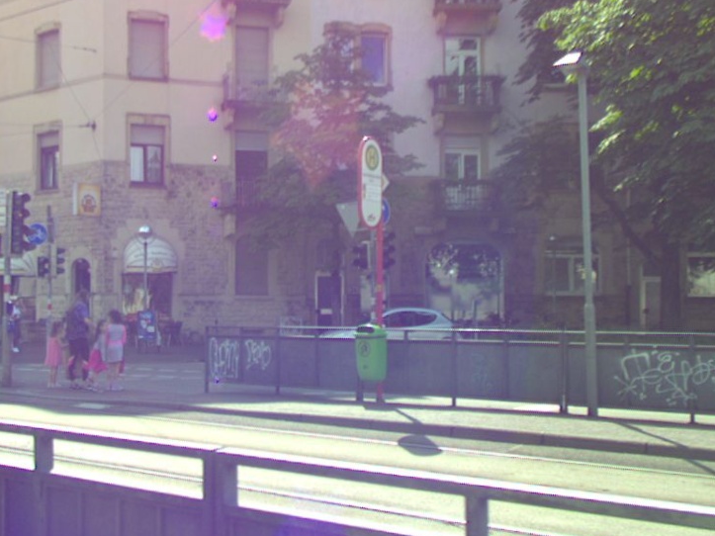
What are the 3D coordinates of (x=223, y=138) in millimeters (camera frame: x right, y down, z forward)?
(-4538, -4228, 33017)

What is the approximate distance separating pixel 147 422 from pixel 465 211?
2350 centimetres

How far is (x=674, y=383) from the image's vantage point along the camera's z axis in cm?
1154

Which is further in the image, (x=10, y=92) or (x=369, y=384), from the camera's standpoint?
(x=10, y=92)

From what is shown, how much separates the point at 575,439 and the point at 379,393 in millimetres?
3701

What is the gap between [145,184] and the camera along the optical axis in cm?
3209

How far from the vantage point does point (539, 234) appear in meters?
35.7

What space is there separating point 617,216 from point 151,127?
591 inches

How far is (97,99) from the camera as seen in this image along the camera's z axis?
103 feet

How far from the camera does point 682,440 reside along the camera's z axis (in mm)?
9903

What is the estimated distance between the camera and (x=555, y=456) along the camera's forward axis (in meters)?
9.82

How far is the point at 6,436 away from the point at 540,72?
2542 centimetres

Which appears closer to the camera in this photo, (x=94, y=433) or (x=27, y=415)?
(x=94, y=433)

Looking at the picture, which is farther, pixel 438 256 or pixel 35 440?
pixel 438 256

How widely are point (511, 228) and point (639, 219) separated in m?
5.00

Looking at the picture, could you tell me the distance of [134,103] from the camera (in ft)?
104

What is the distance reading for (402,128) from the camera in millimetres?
30671

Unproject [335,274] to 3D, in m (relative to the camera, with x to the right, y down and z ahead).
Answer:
(-0.74, 0.18, 30.62)

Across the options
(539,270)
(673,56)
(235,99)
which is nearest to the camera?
(673,56)

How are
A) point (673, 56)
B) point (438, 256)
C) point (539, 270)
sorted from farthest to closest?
point (438, 256) > point (539, 270) > point (673, 56)

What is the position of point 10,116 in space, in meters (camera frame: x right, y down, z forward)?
(-12.28, -5.24, 33.68)

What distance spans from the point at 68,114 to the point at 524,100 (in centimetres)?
1577

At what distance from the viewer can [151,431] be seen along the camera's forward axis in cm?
1120
